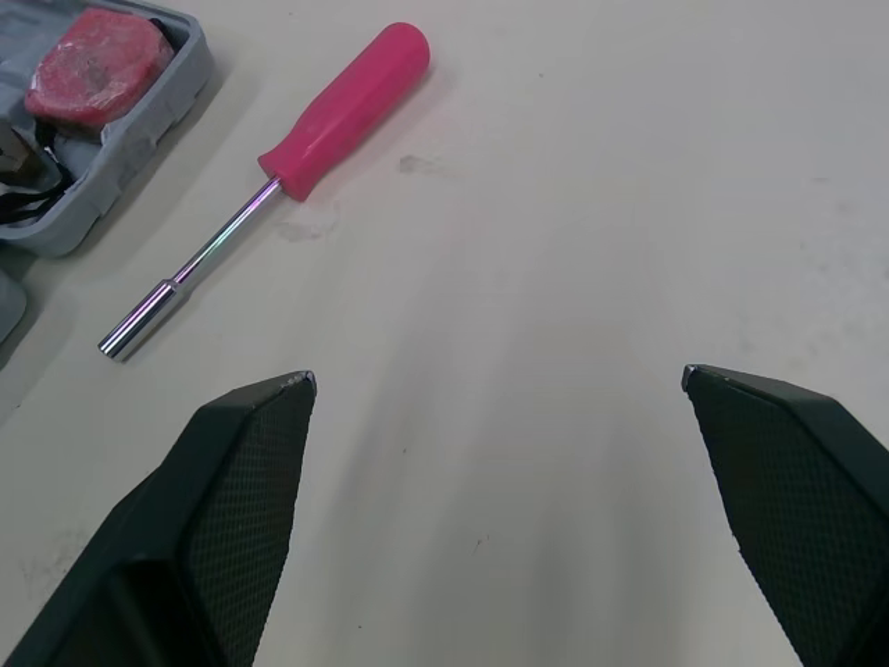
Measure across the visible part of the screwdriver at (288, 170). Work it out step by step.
True span ≈ 17.6 cm
Opposite edges: (107, 355), (421, 35)
Span in pixels = √((421 - 107)² + (355 - 35)²) = 448 px
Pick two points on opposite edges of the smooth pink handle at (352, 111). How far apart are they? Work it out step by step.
True span ≈ 2.4 cm
Opposite edges: (327, 87), (371, 130)
Span in pixels = √((371 - 327)² + (130 - 87)²) = 62 px
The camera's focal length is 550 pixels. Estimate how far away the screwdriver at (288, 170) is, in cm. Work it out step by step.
Depth = focal length · true span / span in pixels = 550 · 17.6 / 448 = 21.6 cm
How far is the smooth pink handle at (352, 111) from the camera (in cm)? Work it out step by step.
Depth = focal length · true span / span in pixels = 550 · 2.4 / 62 = 21.3 cm
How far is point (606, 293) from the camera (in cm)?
18.7
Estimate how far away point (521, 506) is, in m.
0.160
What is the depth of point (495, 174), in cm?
21.6
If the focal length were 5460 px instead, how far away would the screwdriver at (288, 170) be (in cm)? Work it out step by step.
Depth = focal length · true span / span in pixels = 5460 · 17.6 / 448 = 214.5 cm
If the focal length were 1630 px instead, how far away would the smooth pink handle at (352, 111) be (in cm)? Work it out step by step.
Depth = focal length · true span / span in pixels = 1630 · 2.4 / 62 = 63.1 cm
